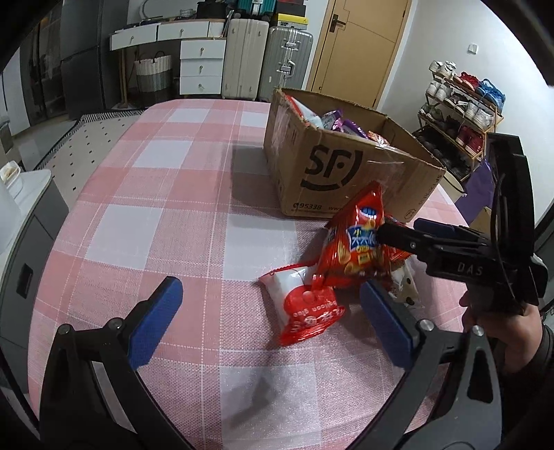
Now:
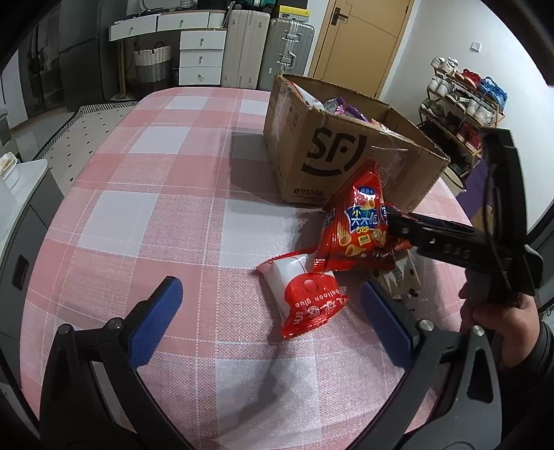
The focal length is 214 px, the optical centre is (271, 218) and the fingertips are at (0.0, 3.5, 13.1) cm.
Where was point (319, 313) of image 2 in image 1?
[316, 323]
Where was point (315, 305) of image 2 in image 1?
[312, 315]
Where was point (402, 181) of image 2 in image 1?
[399, 192]
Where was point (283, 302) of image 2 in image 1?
[283, 311]
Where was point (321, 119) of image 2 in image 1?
[318, 137]
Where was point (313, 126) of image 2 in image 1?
[311, 144]
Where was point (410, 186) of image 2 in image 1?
[407, 195]
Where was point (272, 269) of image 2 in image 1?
[273, 281]
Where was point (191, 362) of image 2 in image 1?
[197, 369]
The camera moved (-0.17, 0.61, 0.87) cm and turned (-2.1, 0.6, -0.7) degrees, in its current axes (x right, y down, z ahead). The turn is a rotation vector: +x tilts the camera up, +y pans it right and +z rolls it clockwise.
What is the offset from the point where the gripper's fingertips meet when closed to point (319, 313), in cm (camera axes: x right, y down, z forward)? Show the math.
Same point in image 1: (316, 323)
Lens distortion: too large to triangulate
Depth ≈ 13.4 cm
Right of the camera ≈ 3.3 cm
Down from the camera ≈ 6.6 cm
From the fingertips = (right, down, depth) − fingertips = (3.3, 6.6, 13.4) − (0.0, 3.5, 13.1) = (3.3, 3.1, 0.3) cm
Between the fingers? no
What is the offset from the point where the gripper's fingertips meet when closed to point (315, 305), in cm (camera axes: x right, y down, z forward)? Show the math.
Same point in image 1: (312, 315)
Lens distortion: small
Without the rotation = (312, 315) rotated by (2.1, -0.6, 0.7) degrees = (308, 306)
Disparity in x = 308 − 315 = -7 px, too small to triangulate
Depth ≈ 13.5 cm
Right of the camera ≈ 3.1 cm
Down from the camera ≈ 6.0 cm
From the fingertips = (right, down, depth) − fingertips = (3.1, 6.0, 13.5) − (0.0, 3.5, 13.1) = (3.1, 2.5, 0.4) cm
Between the fingers? no
